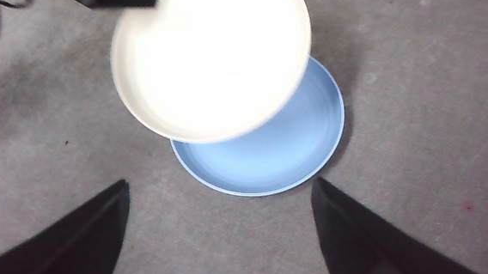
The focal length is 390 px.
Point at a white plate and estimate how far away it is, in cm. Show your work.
Position in the image: (208, 63)
Opposite edges: (158, 3), (284, 103)
Size in the image = sqrt((284 - 158)**2 + (103 - 3)**2) = 161 px
True size ~ 16.3 cm
Depth = focal length * true size / size in the image = 390 * 16.3 / 161 = 39.5 cm
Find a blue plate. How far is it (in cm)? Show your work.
Position in the image: (269, 160)
Opposite edges: (202, 182), (342, 98)
Size in the image = sqrt((342 - 202)**2 + (182 - 98)**2) = 163 px
True size ~ 17.9 cm
Depth = focal length * true size / size in the image = 390 * 17.9 / 163 = 42.8 cm
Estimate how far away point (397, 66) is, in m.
0.467
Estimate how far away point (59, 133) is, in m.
0.506
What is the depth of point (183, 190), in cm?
43.5
